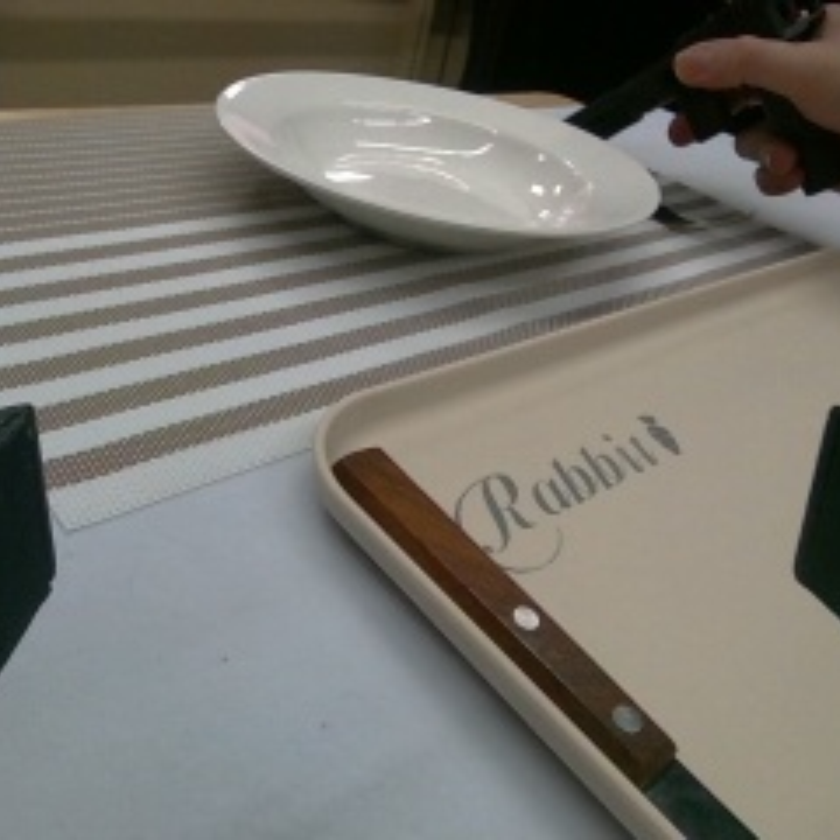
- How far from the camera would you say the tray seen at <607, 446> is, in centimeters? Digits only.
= 24.0
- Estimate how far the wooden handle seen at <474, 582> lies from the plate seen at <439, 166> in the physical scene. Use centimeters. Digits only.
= 31.0
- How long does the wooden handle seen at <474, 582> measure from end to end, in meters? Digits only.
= 0.097
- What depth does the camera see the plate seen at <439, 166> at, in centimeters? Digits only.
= 42.1
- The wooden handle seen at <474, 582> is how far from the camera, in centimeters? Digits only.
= 16.8
